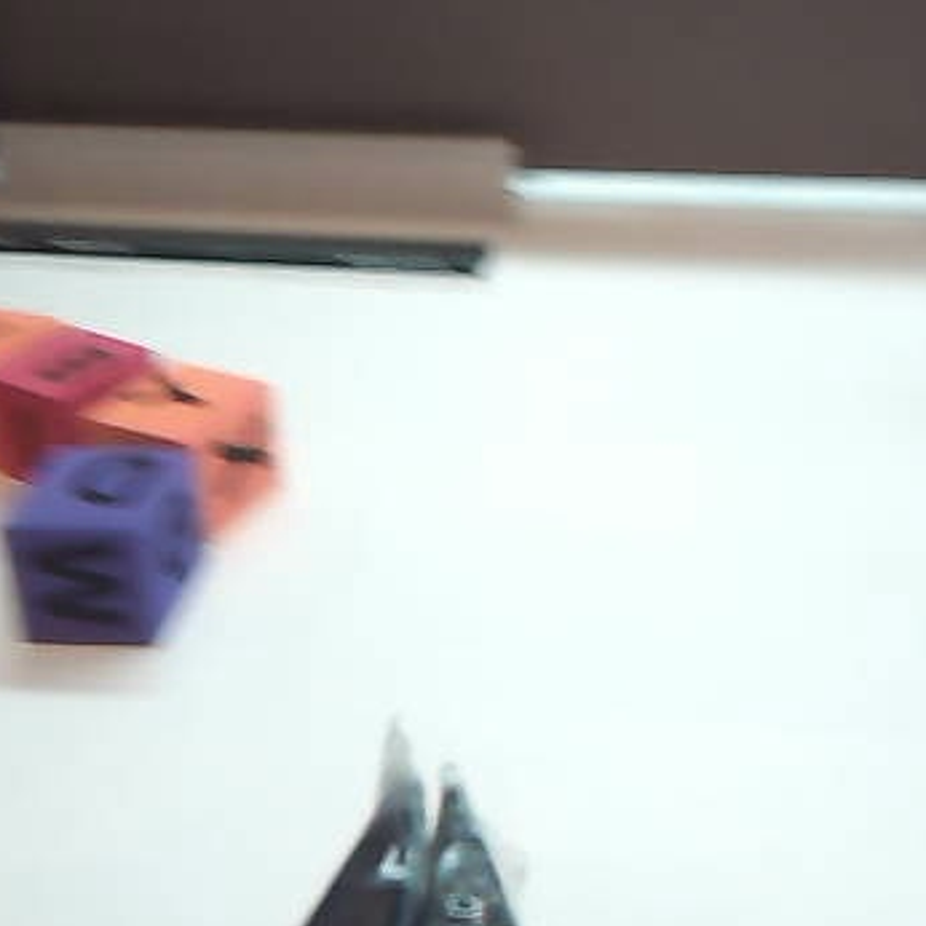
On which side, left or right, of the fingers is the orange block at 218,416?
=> Pretty sure it's left.
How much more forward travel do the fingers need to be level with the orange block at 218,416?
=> About 12.4 in, forward only.
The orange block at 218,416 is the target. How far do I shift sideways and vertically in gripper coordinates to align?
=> The gripper should go 4.8 in to the left and 7.4 in down.
